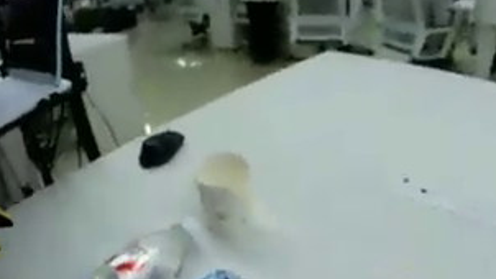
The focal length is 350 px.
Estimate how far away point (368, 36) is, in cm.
306.7
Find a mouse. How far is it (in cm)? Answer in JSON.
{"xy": [163, 146], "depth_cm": 56.2}
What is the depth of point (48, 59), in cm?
51.1
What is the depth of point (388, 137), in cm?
59.9
